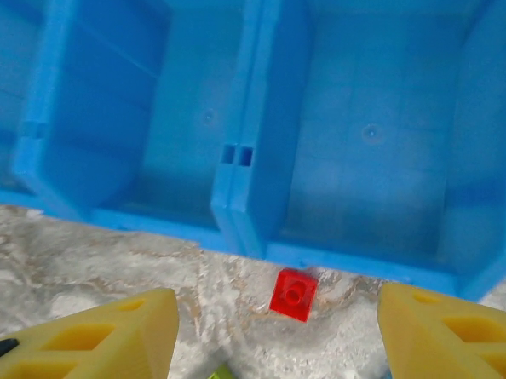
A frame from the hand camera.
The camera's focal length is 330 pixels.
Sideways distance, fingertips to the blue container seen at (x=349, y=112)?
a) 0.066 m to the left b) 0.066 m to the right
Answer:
b
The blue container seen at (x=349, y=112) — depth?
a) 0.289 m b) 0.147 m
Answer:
a
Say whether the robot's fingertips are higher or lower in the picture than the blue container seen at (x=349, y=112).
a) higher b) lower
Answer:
b
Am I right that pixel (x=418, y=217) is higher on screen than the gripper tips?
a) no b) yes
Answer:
b
